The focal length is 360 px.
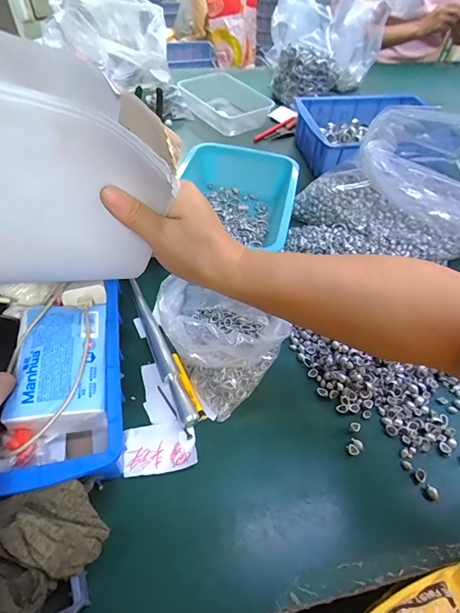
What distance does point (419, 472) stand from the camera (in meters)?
0.37

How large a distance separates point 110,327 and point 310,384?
0.804 ft

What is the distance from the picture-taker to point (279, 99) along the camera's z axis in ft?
2.94

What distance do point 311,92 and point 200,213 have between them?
29.13 inches

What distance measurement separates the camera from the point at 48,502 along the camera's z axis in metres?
0.29

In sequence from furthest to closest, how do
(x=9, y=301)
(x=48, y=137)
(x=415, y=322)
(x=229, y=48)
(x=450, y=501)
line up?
(x=229, y=48) > (x=9, y=301) > (x=450, y=501) > (x=415, y=322) > (x=48, y=137)

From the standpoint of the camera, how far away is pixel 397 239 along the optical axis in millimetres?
542

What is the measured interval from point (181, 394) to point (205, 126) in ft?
2.20

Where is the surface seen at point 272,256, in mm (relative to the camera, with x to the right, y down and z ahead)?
(33, -39, 278)

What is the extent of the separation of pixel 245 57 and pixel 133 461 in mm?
2274

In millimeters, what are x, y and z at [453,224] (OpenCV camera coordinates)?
(326, -119, 519)

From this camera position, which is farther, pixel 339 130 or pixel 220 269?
pixel 339 130

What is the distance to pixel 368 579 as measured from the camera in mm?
318

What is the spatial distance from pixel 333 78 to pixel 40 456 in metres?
0.97

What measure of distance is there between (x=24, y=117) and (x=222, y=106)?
0.81 metres

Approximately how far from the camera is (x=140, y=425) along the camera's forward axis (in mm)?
393

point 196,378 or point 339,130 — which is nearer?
point 196,378

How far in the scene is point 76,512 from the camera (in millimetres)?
281

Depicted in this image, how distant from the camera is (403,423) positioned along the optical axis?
15.92 inches

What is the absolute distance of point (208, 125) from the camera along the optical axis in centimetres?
82.7

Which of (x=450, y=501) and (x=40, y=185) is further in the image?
(x=450, y=501)

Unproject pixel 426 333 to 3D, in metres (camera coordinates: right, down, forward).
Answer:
(0.146, 0.020, 0.263)

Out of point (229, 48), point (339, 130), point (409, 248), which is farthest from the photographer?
point (229, 48)
